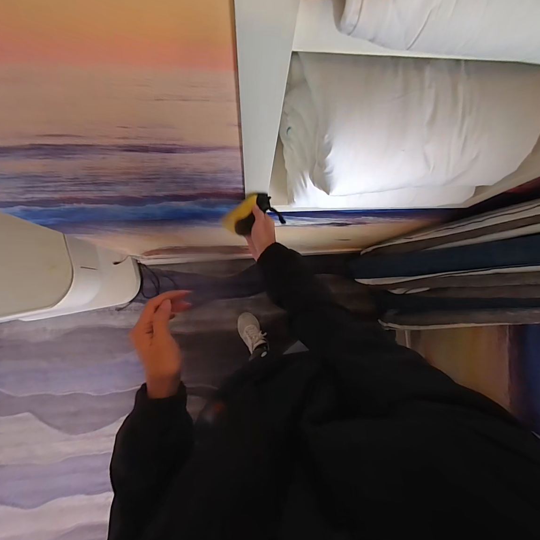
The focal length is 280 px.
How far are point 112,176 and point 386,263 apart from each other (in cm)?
103.0

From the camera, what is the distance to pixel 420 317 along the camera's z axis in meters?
1.053

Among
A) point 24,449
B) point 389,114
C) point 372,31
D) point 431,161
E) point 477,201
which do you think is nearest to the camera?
point 372,31

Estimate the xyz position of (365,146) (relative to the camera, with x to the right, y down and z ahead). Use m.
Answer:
(0.156, -0.201, 0.447)

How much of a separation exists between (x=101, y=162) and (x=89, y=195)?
14.9 centimetres

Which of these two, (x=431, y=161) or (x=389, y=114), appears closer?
(x=389, y=114)

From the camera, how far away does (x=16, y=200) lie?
1.838ft

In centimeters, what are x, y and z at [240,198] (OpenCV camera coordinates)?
(-6.4, -15.6, 61.1)

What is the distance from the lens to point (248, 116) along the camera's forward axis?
13.42 inches

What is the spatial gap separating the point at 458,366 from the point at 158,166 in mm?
1161

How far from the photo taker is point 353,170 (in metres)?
0.465

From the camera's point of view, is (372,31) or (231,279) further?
(231,279)

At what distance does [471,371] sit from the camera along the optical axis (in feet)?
3.090

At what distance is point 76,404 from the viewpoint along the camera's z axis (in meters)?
1.324

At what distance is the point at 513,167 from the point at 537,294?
283 mm

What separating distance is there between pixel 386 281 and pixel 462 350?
37.4 cm

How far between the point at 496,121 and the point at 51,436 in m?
1.864

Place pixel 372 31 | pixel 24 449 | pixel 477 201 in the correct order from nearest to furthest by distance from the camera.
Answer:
pixel 372 31
pixel 477 201
pixel 24 449

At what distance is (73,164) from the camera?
44.1 cm

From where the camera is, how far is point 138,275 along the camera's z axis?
1361mm

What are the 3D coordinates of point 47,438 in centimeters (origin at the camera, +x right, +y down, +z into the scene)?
(-97.1, 74.1, 127.0)

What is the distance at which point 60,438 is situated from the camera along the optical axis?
128.9 centimetres

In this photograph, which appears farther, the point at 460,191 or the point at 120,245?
the point at 120,245
